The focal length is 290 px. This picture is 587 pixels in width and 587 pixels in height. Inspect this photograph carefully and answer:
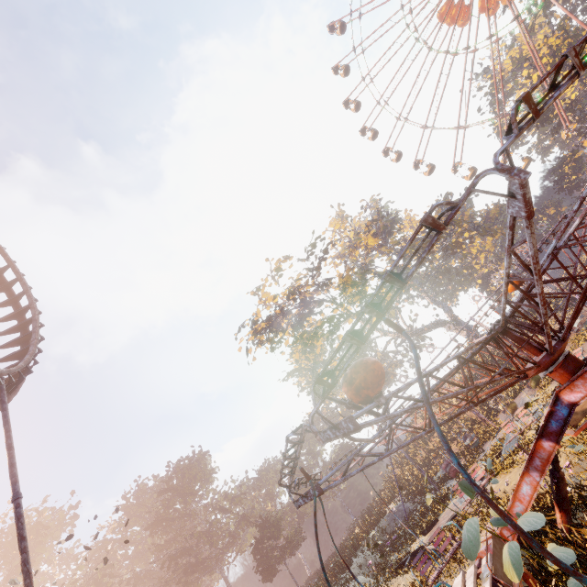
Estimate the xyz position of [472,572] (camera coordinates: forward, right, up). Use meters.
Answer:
(6.32, 3.86, -6.01)

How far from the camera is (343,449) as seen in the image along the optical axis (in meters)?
57.1

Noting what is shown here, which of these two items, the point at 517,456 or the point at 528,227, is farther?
the point at 517,456

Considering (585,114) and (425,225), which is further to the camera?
(585,114)

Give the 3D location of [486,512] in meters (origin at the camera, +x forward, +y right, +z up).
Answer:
(10.13, 6.67, -7.55)

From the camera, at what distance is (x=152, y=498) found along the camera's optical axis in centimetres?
6278

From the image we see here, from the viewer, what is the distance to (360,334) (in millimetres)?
2670

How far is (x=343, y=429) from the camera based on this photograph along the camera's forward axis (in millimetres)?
2861

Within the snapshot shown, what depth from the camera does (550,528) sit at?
637 centimetres

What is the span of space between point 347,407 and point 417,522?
69.1 feet

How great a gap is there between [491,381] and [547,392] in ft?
58.7

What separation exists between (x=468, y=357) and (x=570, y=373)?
152 cm

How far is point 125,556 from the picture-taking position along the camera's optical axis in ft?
191

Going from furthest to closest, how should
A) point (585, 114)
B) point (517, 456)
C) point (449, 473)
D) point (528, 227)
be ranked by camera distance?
point (585, 114) > point (449, 473) > point (517, 456) > point (528, 227)

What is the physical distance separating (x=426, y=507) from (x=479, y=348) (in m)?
19.6

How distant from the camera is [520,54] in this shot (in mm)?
59375

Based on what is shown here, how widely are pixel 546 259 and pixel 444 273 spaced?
4850 centimetres

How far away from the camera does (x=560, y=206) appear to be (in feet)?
171

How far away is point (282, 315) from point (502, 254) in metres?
50.7

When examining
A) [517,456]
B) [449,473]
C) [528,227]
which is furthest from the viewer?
[449,473]

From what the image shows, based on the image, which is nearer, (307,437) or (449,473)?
(449,473)

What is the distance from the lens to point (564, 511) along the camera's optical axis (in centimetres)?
571

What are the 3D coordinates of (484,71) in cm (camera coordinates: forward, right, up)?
(7538, 4911, 5688)
